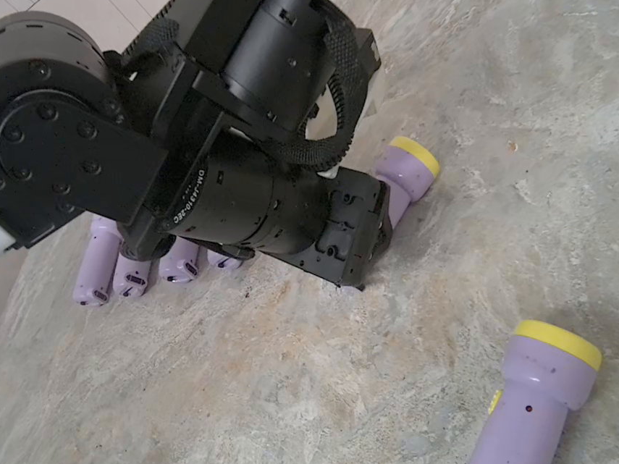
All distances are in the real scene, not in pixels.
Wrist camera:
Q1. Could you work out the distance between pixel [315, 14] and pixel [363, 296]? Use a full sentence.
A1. The actual distance between pixel [315, 14] and pixel [363, 296] is close to 22.7 cm.

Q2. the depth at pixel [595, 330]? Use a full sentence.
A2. In this image, the depth of pixel [595, 330] is roughly 28.9 cm.

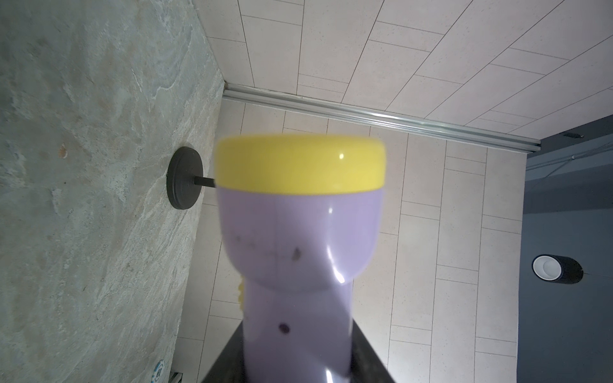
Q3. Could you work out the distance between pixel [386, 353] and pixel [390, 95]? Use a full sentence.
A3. The actual distance between pixel [386, 353] and pixel [390, 95] is close to 64.5 cm.

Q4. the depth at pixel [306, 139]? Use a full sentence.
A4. In this image, the depth of pixel [306, 139] is roughly 5.3 cm.

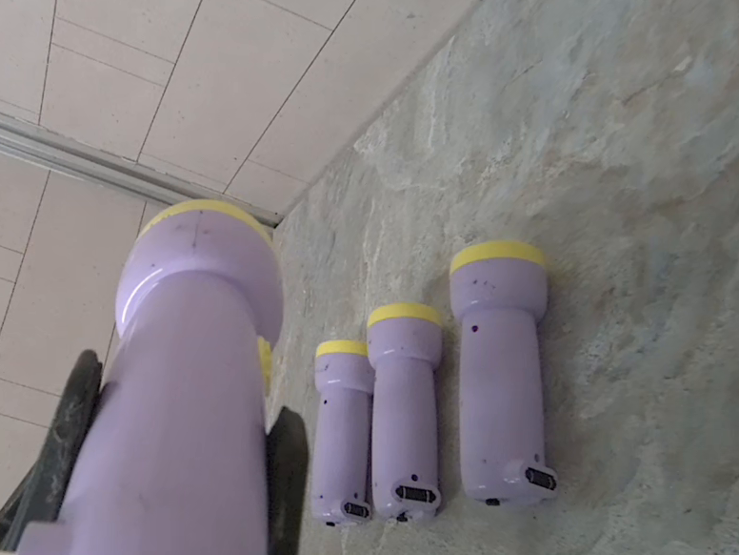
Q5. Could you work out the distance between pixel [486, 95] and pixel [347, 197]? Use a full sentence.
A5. The actual distance between pixel [486, 95] and pixel [347, 197] is close to 19.7 cm.

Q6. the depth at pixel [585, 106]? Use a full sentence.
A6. In this image, the depth of pixel [585, 106] is roughly 41.7 cm.

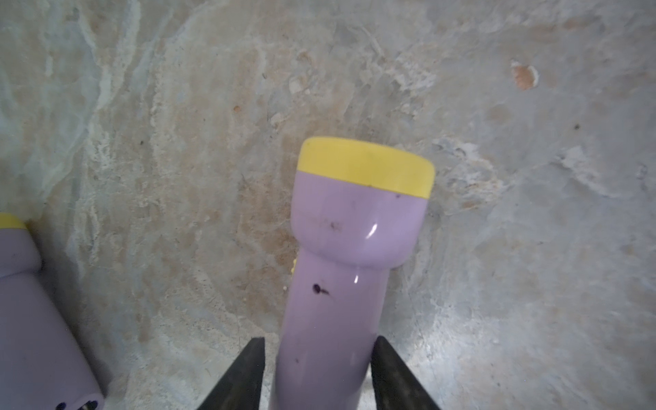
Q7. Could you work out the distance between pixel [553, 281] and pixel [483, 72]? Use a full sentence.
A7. The actual distance between pixel [553, 281] and pixel [483, 72] is close to 8.4 cm.

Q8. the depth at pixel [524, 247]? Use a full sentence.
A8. In this image, the depth of pixel [524, 247] is roughly 9.4 cm.

